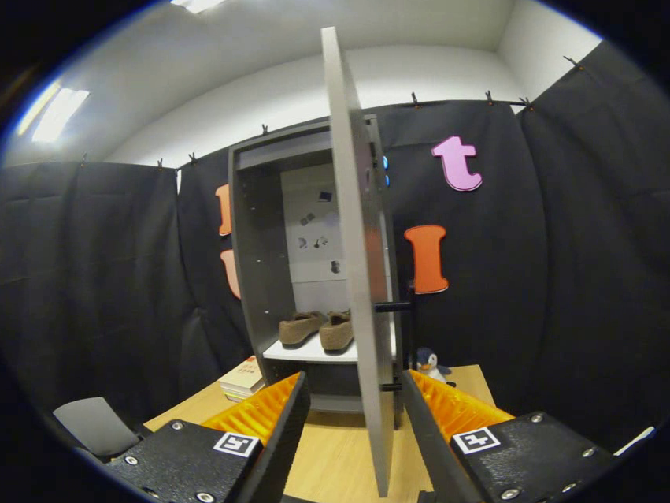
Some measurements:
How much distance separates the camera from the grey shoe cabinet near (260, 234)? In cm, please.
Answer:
About 71.0cm from the camera.
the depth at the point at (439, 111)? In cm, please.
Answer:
Close to 88.0cm.
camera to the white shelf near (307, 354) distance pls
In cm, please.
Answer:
59.0cm or so.
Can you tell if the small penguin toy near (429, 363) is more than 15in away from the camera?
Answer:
Yes.
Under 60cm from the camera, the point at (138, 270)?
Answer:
No.
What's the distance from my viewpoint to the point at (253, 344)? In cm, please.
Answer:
Roughly 60.0cm from the viewpoint.
